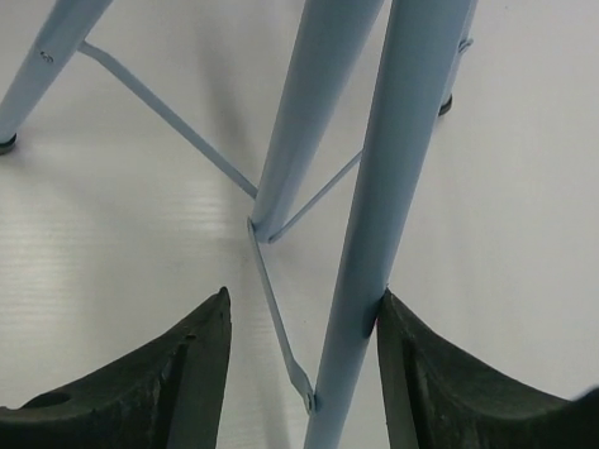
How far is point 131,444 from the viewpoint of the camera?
0.071m

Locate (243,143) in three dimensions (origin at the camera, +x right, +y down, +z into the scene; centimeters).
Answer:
(-3.8, -5.6, 35.0)

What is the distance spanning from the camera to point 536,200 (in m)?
0.376

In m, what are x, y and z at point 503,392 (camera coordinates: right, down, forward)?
(0.032, 0.026, 0.075)

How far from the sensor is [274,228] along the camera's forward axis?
309 millimetres

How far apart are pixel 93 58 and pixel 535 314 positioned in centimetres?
35.9

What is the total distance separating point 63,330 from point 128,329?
36 mm

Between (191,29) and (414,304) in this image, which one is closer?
(414,304)

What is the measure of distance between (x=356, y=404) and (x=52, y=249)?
20.9 centimetres

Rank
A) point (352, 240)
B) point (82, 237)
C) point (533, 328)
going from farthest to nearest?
point (533, 328) → point (82, 237) → point (352, 240)

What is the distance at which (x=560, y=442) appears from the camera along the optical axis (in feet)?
0.133

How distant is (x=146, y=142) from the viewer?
1.113 ft

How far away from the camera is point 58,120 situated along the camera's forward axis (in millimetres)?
334

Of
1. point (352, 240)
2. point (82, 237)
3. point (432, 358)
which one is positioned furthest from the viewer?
point (82, 237)

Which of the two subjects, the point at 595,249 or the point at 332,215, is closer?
the point at 332,215

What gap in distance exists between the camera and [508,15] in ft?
1.423

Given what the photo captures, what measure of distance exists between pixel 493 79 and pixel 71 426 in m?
0.423

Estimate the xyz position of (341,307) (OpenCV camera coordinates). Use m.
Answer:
(0.011, 0.023, 0.134)

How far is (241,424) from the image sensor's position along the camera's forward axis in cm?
29.1

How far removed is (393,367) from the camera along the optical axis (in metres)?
0.112

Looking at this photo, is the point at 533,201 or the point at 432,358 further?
the point at 533,201

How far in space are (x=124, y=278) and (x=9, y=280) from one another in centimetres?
6.4

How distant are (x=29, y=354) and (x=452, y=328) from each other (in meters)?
0.262
